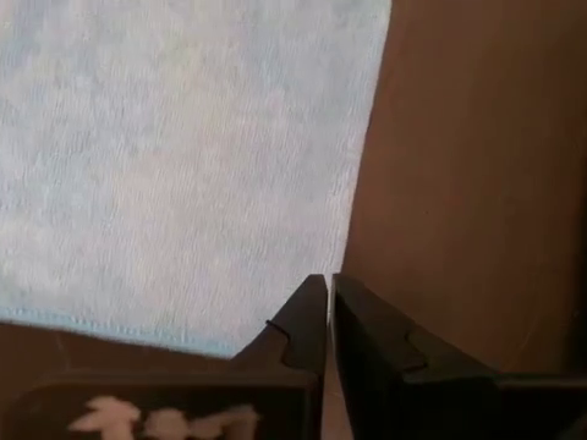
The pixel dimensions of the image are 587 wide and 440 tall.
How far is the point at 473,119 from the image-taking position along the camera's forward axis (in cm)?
19.1

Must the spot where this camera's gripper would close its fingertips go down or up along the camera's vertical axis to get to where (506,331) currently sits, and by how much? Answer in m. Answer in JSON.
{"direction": "down", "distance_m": 0.032}

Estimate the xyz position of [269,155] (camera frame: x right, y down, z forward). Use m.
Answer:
(-0.011, -0.031, 0.190)

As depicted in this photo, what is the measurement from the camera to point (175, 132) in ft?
0.628

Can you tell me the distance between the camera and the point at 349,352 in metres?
0.084

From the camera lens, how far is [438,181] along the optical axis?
18.8 cm

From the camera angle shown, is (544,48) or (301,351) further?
(544,48)

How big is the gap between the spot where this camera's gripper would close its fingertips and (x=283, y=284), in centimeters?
7.6

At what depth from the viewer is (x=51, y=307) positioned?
0.185 meters

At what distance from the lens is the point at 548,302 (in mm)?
181

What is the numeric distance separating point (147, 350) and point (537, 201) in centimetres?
19.4

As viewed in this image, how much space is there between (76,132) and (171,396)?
19.3 cm

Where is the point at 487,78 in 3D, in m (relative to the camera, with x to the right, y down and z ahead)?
(0.094, -0.068, 0.193)

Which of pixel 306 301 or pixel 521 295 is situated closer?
pixel 306 301

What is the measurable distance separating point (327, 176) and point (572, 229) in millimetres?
116

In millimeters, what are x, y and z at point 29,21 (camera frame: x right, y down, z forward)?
(-134, -101, 199)

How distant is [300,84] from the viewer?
0.193 m

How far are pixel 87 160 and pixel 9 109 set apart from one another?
0.163 ft

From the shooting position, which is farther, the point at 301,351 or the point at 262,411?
the point at 301,351

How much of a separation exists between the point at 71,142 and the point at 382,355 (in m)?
0.187

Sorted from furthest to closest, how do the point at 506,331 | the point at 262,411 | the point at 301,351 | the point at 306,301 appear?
the point at 506,331, the point at 306,301, the point at 301,351, the point at 262,411

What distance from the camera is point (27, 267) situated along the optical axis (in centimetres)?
18.7

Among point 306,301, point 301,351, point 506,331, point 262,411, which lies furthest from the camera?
point 506,331

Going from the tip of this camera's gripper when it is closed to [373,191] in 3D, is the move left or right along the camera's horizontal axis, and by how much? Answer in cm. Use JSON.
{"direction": "right", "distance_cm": 2.9}

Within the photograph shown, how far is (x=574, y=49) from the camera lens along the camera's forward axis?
7.61 inches

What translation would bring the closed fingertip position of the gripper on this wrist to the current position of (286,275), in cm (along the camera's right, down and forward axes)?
(-1.2, 0.7, 7.5)

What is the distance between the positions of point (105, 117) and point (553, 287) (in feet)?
0.742
